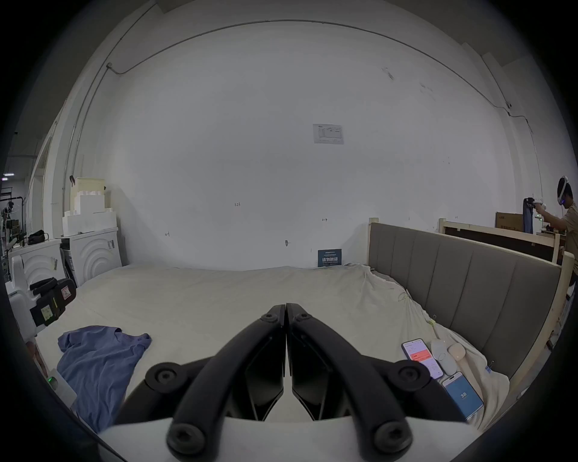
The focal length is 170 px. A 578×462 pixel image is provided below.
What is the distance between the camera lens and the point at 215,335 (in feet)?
1.534

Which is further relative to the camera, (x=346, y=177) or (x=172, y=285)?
(x=346, y=177)

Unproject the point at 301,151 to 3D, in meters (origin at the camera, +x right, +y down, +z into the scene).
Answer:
(0.085, -0.561, 1.117)

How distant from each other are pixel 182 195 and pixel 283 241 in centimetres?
85.8

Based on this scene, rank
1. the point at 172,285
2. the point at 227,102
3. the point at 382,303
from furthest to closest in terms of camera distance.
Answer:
the point at 227,102, the point at 172,285, the point at 382,303

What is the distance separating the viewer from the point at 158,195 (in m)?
1.135

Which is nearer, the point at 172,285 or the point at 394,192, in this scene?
the point at 172,285

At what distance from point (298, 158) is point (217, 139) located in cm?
63.0

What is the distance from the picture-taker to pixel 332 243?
1.200 m

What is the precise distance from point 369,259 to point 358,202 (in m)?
0.418

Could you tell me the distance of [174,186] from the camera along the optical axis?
113.0cm

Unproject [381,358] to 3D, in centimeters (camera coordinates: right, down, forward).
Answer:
(25.4, 35.0, 34.2)

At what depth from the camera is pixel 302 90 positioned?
1043 millimetres

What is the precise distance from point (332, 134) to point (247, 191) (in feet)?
2.455

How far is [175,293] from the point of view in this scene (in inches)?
28.65

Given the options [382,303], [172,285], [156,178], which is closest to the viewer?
[382,303]

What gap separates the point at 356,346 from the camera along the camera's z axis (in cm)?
40.6

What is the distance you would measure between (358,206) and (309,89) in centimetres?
100.8

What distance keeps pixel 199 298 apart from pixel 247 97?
55.82 inches

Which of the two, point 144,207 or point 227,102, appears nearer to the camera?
point 227,102

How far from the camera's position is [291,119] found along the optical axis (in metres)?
1.081

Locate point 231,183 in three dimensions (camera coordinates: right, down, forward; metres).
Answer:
(-0.411, -0.338, 1.139)

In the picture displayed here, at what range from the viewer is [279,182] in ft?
3.753
